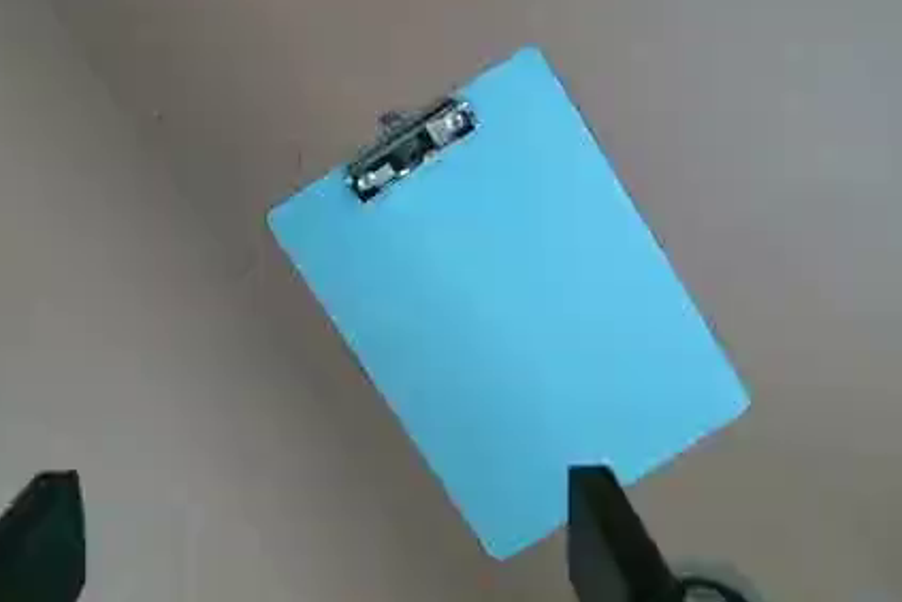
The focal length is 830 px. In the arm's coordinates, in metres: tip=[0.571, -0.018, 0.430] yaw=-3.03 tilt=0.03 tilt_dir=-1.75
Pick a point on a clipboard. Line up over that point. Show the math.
Clipboard: at (514, 310)
Where the gripper would land: (363, 208)
Gap right in the image ≈ 0.106 m
Gap up in the image ≈ -0.074 m
Image right, in the arm's axes = (cos(yaw), sin(yaw)) = (cos(-3.03), sin(-3.03)) = (-0.994, -0.111)
Image up, in the arm's axes = (-sin(yaw), cos(yaw)) = (0.111, -0.994)
Move = gap right * image right + gap up * image up = 0.106 * (-0.994, -0.111) + (-0.074) * (0.111, -0.994) = (-0.114, 0.062) m
Goal = tip + move = (0.571, -0.018) + (-0.114, 0.062) = (0.457, 0.044) m
Distance to move = sqrt((-0.114)^2 + 0.062^2) = 0.130 m
Lined up to begin with (within 0.02 m)? 0.130 >= 0.02, so no
